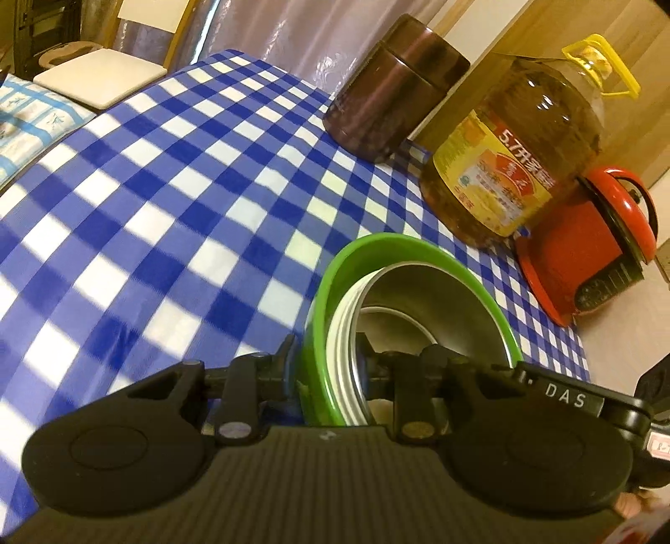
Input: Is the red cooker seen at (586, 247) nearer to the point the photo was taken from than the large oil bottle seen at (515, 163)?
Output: No
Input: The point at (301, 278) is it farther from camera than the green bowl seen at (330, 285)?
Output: Yes
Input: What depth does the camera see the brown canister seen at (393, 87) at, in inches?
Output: Roughly 12.5 inches
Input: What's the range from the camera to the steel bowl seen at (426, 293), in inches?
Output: Roughly 6.9 inches
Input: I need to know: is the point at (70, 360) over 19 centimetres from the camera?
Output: No
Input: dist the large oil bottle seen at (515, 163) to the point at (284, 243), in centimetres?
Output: Roughly 27.8 centimetres
